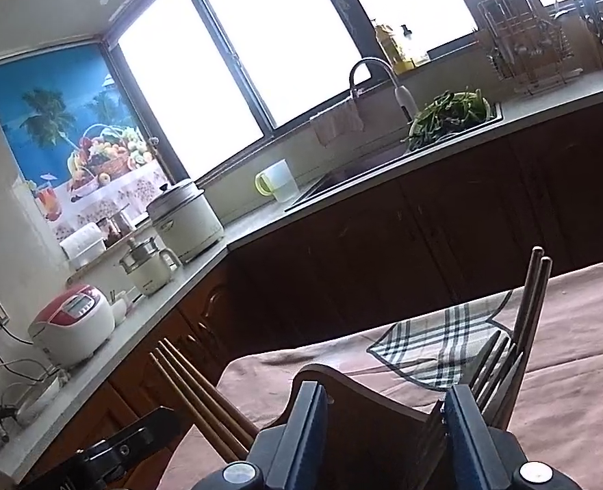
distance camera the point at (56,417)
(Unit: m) Around 0.90 m.
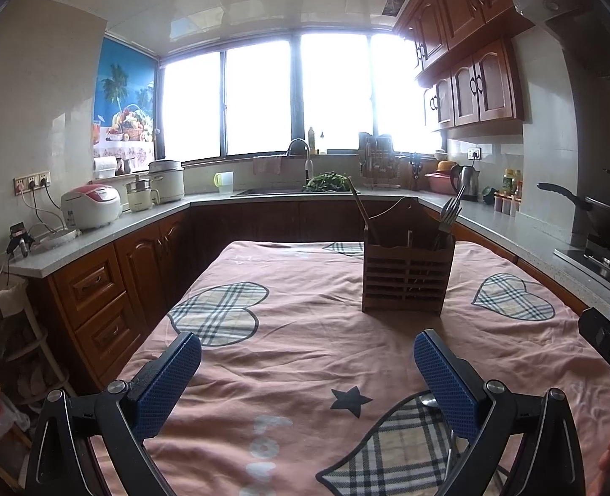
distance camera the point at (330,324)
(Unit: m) Around 0.38 m.
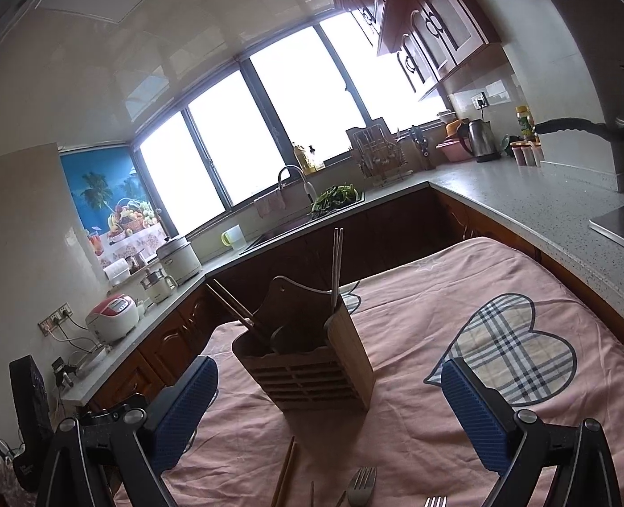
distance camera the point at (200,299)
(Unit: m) Around 1.56 m.
